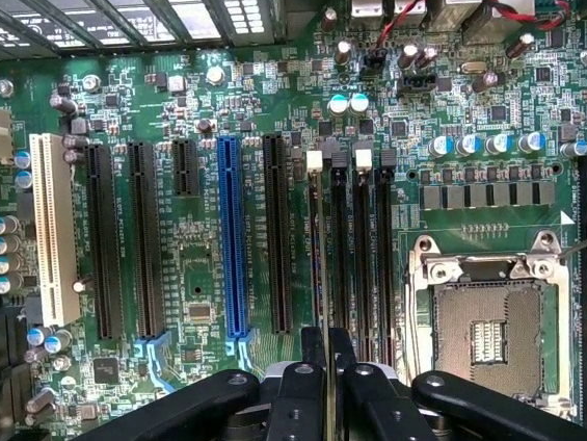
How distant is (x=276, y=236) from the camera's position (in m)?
0.188

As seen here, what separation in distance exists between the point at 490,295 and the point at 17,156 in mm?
227

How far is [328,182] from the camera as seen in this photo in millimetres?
187

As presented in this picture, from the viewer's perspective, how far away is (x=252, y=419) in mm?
100

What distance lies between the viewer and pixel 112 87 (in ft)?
0.626

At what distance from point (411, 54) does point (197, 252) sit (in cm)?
13.0

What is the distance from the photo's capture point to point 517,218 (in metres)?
0.188

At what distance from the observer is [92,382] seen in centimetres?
19.7

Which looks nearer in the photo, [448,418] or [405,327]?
[448,418]

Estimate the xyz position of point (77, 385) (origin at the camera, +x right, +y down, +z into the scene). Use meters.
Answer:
(-0.105, 0.080, 0.197)

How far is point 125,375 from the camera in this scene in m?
0.196

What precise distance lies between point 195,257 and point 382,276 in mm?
88

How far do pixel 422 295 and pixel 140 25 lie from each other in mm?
169

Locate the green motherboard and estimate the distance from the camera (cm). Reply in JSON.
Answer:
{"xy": [194, 250], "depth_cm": 19.3}

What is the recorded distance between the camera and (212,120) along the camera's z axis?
0.191 m

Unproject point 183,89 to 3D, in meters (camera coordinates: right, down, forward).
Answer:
(-0.051, -0.060, 0.189)

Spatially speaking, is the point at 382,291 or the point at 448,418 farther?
the point at 382,291

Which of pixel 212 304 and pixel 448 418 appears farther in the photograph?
pixel 212 304
